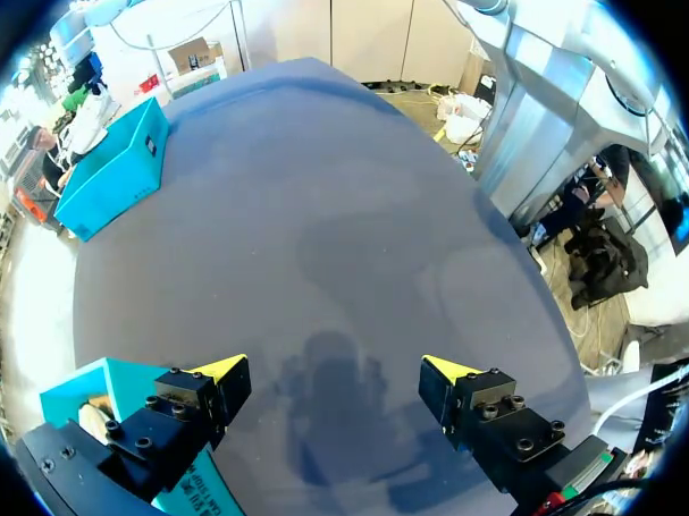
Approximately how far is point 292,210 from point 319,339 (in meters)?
0.21

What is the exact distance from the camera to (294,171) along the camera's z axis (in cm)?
43.2

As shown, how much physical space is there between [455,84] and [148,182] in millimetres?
3245

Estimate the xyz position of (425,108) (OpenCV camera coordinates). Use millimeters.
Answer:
(829, -1533, 2006)

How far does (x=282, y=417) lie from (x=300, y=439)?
0.04 metres

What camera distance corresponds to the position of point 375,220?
0.39m

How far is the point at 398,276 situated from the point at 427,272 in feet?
0.15

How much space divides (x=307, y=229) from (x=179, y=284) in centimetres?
23.0

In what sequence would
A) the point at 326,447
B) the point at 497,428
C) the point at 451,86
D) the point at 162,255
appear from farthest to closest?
the point at 451,86 > the point at 162,255 > the point at 326,447 > the point at 497,428

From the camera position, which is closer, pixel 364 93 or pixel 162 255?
pixel 162 255

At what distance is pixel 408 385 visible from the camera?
0.896ft

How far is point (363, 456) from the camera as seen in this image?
227 millimetres

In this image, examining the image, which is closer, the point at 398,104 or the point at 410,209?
the point at 410,209

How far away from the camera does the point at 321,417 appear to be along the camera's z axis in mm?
251

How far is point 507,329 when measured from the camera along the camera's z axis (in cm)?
30.8

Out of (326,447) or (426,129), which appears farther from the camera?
(426,129)

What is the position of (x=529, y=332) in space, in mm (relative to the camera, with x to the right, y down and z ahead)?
(317, 122, 305)

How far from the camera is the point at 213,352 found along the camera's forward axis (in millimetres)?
279

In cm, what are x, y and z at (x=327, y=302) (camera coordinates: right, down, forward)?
(-2.3, 6.0, 32.1)

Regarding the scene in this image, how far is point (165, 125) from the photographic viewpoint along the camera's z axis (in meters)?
0.52

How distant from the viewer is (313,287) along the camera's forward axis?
0.33 metres

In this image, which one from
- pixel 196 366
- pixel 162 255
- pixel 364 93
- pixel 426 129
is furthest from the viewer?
pixel 426 129

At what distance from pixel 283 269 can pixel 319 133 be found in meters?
0.34
